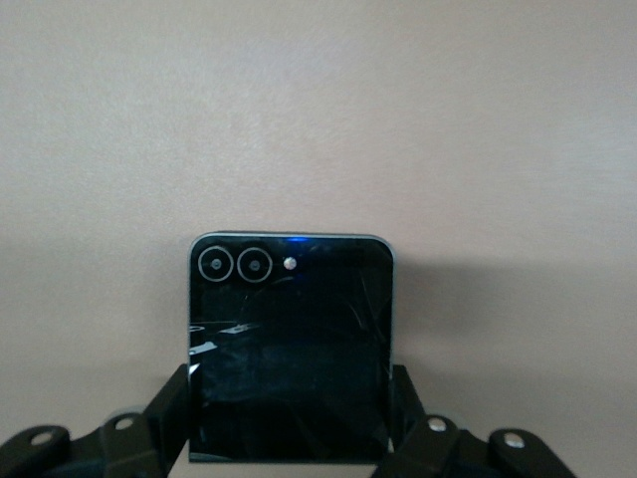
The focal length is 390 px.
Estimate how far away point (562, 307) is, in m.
0.17
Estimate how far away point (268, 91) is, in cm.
16.1
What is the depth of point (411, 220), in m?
0.17
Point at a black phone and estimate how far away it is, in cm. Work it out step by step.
Pixel: (291, 324)
Edges: (189, 346), (390, 348)
Span in pixels = sqrt((390 - 189)**2 + (348 - 346)**2) = 201 px
Actual span ~ 7.1 cm
Distance from the camera = focal length * actual span / span in pixels = 390 * 7.1 / 201 = 13.8 cm
